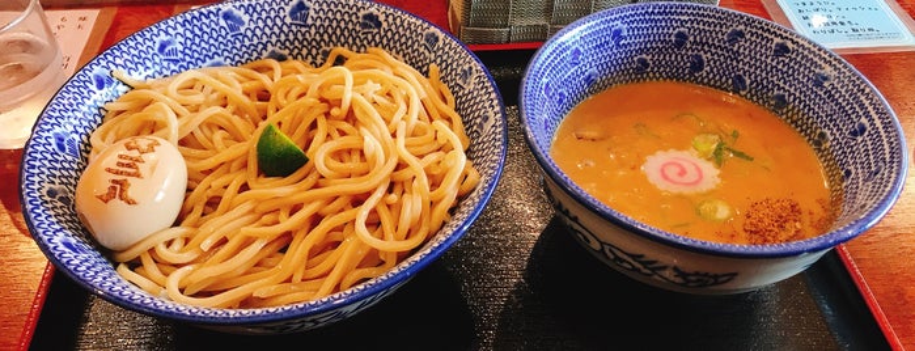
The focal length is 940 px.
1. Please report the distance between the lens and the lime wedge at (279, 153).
45.8 centimeters
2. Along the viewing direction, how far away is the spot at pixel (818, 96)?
47.5 centimeters
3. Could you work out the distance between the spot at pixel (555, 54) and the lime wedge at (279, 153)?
14.6 centimeters
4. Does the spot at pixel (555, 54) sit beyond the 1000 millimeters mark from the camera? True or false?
false
